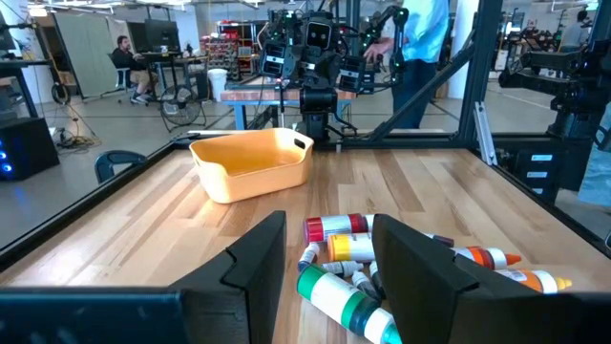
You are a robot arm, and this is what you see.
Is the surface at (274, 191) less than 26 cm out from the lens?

Nope.

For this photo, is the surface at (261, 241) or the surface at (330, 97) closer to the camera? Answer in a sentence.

The surface at (261, 241) is nearer the lens.

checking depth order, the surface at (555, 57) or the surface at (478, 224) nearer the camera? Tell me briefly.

The surface at (478, 224), it seems.

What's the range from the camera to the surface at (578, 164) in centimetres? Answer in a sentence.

It's roughly 73.3 cm from the lens.

